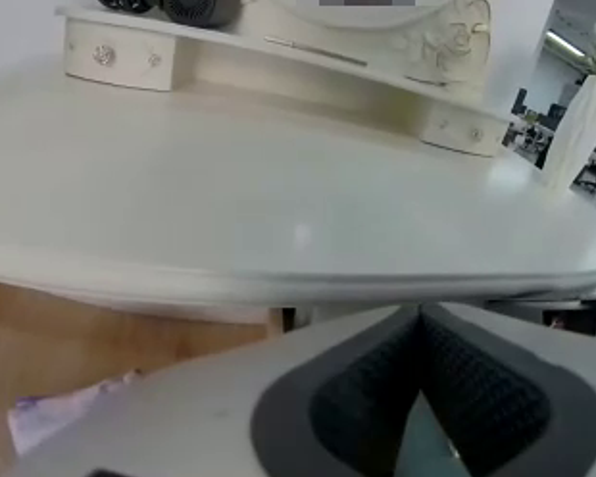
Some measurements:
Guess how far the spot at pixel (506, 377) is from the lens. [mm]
61 millimeters

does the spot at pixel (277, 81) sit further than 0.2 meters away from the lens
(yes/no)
yes

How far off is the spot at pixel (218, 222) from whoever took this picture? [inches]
7.9 inches

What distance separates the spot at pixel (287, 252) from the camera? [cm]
18.7 centimeters

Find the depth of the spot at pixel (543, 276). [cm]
19.3 centimeters

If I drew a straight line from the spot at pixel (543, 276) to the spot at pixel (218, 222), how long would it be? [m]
0.256 meters

